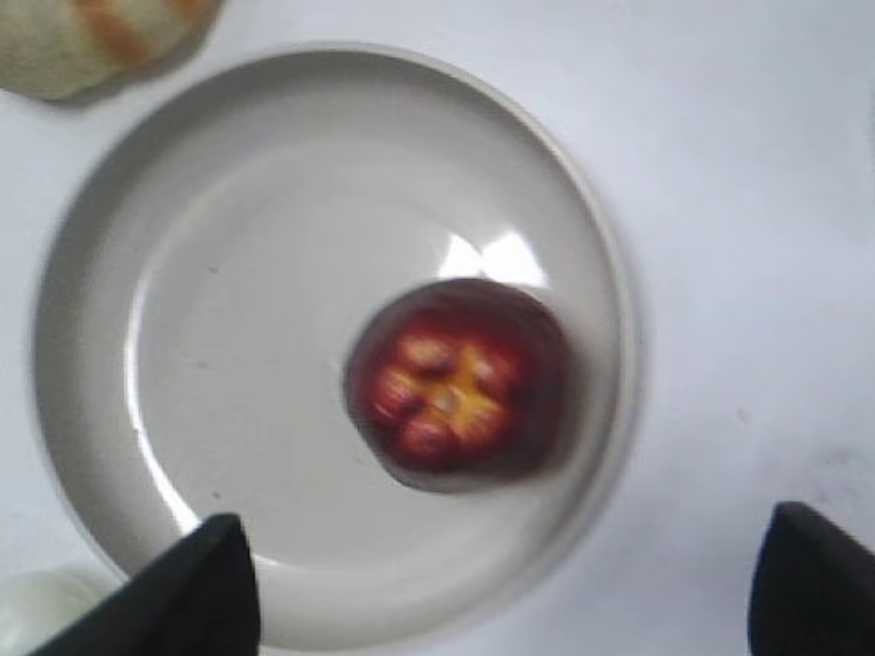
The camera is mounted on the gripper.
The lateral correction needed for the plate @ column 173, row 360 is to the left.
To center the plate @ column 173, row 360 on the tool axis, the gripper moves 4.6 inches left and 1.8 inches down.
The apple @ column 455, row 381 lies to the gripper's left.
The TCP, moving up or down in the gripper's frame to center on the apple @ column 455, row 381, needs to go 1.1 inches down.
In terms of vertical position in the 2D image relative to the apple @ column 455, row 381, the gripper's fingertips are further down.
